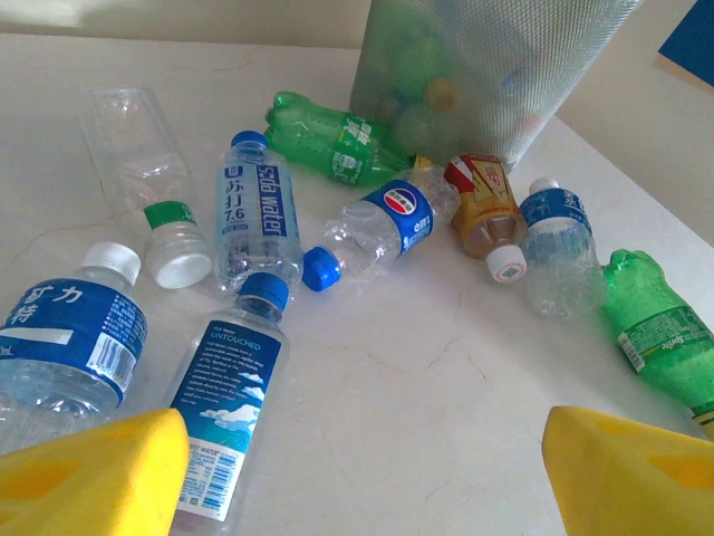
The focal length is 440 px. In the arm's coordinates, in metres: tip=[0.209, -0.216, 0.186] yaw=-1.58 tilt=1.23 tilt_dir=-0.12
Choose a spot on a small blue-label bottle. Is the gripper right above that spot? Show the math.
Small blue-label bottle: pixel (558, 251)
Spot straight below the gripper: below the image
Error right in the image: about 0.211 m
Error up in the image: about 0.231 m
Image right, in the arm's axes = (cos(yaw), sin(yaw)) = (cos(-1.58), sin(-1.58)) = (-0.009, -1.000)
Image up, in the arm's axes = (-sin(yaw), cos(yaw)) = (1.000, -0.009)
Move = error right * image right + error up * image up = 0.211 * (-0.009, -1.000) + 0.231 * (1.000, -0.009) = (0.229, -0.213) m
New position = tip + move = (0.209, -0.216) + (0.229, -0.213) = (0.438, -0.429) m
Length of the move = sqrt(0.229^2 + (-0.213)^2) = 0.313 m
Lined up (within 0.02 m)? 0.313 >= 0.02, so no
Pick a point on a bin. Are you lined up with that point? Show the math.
Bin: pixel (502, 67)
Spot straight below the gripper: below the image
Error right in the image: about 0.133 m
Error up in the image: about 0.341 m
Image right, in the arm's axes = (cos(yaw), sin(yaw)) = (cos(-1.58), sin(-1.58)) = (-0.009, -1.000)
Image up, in the arm's axes = (-sin(yaw), cos(yaw)) = (1.000, -0.009)
Move = error right * image right + error up * image up = 0.133 * (-0.009, -1.000) + 0.341 * (1.000, -0.009) = (0.340, -0.136) m
New position = tip + move = (0.209, -0.216) + (0.340, -0.136) = (0.549, -0.352) m
Length of the move = sqrt(0.340^2 + (-0.136)^2) = 0.366 m
Lined up (within 0.02 m)? 0.366 >= 0.02, so no
